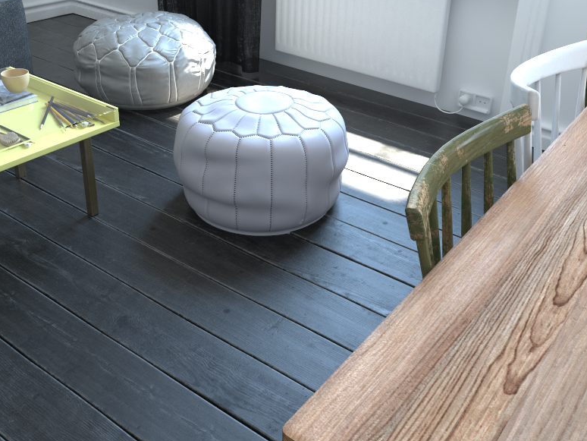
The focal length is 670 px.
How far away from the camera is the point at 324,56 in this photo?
3.46 metres

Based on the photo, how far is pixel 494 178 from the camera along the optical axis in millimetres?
2669

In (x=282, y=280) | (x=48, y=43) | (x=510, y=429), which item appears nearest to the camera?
(x=510, y=429)

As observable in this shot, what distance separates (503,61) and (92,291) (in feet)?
6.71

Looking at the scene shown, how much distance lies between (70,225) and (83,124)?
0.38m

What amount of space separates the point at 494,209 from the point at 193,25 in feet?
8.30

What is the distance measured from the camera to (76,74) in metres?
3.17

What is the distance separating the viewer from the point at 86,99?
36.7 ft

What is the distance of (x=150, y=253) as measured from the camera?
2.18 meters

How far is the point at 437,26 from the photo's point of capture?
300 centimetres

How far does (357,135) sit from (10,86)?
1.45m

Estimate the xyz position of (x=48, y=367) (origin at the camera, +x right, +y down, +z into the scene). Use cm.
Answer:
(-61, 36, 176)

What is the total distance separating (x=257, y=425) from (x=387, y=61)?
2.13 m

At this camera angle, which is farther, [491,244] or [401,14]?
[401,14]

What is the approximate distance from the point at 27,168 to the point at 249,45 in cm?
139

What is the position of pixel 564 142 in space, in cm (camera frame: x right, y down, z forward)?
(53, -15, 129)

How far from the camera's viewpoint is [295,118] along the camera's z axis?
221 cm

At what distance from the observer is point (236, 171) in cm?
212

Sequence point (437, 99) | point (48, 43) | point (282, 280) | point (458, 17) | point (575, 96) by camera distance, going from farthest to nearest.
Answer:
point (48, 43)
point (437, 99)
point (458, 17)
point (575, 96)
point (282, 280)

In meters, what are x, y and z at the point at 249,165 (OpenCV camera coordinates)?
(-0.14, -0.18, 2.11)

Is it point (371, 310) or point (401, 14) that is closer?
point (371, 310)

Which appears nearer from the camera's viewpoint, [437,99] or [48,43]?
[437,99]

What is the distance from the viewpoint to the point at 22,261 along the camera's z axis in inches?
84.0
